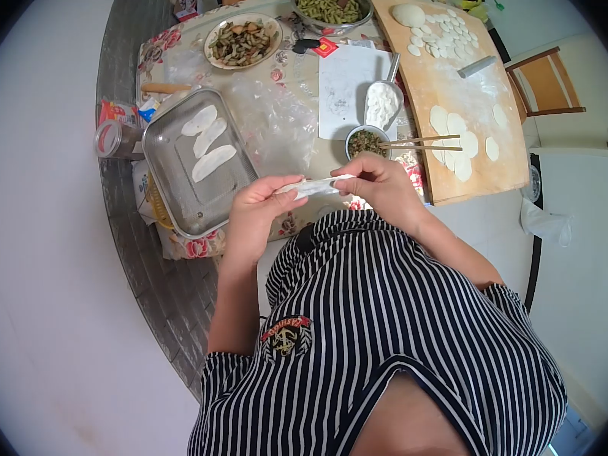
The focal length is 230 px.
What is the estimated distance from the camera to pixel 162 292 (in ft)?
1.775

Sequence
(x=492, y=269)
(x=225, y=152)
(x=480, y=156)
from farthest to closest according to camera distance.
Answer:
1. (x=480, y=156)
2. (x=225, y=152)
3. (x=492, y=269)

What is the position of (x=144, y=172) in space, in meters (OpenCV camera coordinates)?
(-0.404, -0.146, 0.479)

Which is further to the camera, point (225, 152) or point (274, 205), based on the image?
point (225, 152)

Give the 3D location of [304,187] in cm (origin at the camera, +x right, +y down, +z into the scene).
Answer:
(0.0, -5.4, 30.6)

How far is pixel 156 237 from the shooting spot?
0.574m

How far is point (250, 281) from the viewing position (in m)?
0.316

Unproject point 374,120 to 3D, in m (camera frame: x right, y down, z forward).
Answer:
(0.183, -0.283, 0.545)

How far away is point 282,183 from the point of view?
11.74 inches

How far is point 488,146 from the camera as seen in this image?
1.749ft

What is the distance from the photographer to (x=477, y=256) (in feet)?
0.949

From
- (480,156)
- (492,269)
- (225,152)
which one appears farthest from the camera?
(480,156)

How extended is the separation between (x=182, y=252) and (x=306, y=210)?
14.44 inches

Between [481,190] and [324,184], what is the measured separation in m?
0.595

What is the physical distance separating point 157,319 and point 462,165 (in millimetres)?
934

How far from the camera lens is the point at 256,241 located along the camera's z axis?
0.301m

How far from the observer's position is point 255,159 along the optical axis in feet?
1.576

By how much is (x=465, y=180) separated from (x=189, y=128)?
749 mm

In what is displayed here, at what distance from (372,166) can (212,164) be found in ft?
1.153

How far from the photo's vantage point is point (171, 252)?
589 millimetres

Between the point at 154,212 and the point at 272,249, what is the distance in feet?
1.065

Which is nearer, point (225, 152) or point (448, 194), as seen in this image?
point (225, 152)
